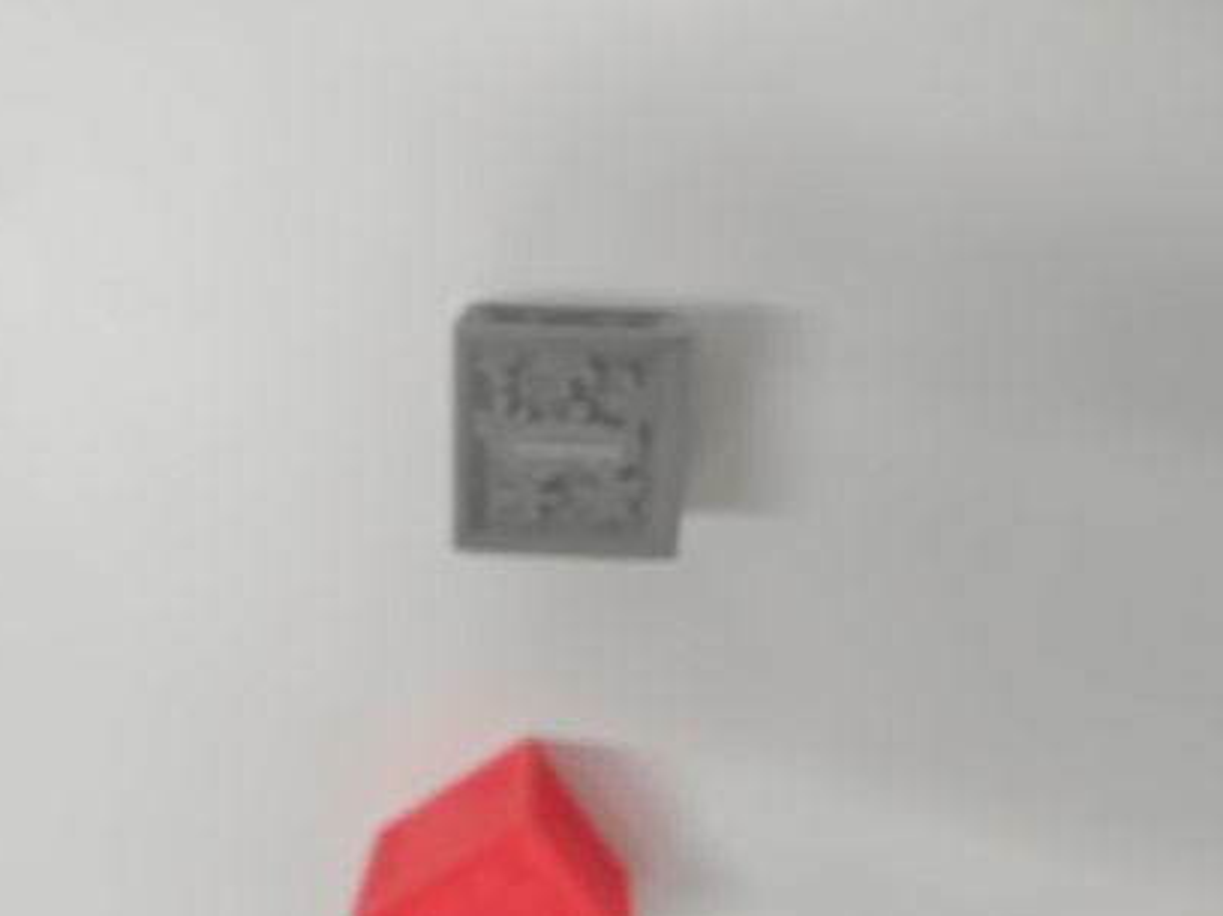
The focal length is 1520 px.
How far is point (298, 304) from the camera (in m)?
0.40
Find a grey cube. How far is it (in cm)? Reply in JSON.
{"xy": [566, 388], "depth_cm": 35.4}
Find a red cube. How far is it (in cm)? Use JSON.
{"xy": [491, 905], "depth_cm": 38.9}
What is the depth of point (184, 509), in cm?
41.6
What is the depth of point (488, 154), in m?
0.39
